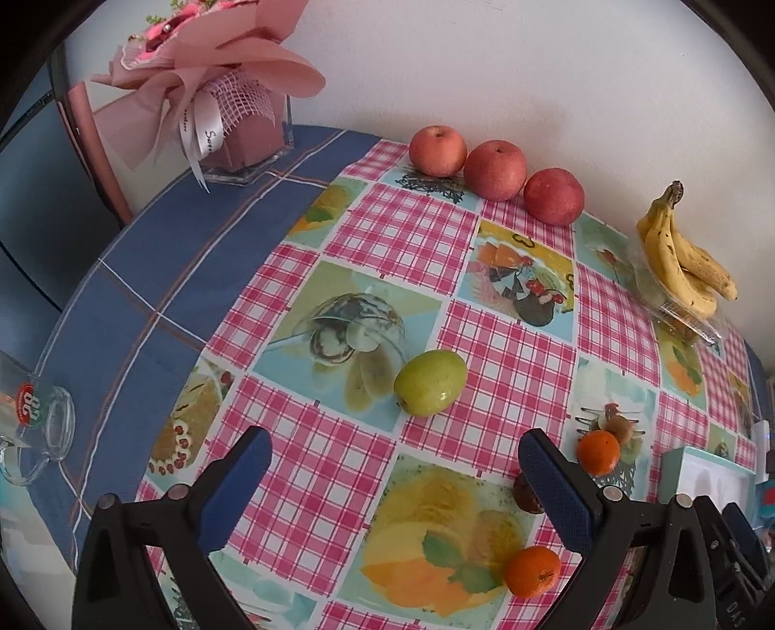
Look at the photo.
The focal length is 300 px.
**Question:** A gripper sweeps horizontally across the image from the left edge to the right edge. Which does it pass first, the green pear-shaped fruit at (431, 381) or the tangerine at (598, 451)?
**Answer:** the green pear-shaped fruit

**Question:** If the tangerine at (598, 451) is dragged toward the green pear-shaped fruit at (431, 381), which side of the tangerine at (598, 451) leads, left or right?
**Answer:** left

